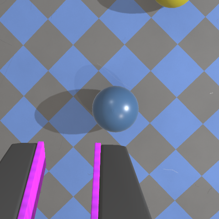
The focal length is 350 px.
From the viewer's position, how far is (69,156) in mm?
349

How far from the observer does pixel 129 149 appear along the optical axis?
0.34m

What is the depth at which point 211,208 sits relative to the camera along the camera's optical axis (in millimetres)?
337

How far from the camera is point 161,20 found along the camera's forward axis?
0.33 meters

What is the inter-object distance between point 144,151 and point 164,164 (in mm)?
23

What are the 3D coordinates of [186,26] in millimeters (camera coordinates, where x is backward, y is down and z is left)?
(-328, -79, -73)

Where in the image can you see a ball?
[115, 109]

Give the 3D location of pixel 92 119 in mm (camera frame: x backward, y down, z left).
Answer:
(-344, 10, 17)

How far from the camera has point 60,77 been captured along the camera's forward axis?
0.34 meters

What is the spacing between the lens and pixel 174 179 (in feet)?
1.11

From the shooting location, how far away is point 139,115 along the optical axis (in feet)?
1.11

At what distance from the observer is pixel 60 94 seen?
13.63 inches

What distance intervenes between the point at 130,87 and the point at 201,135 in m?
0.08
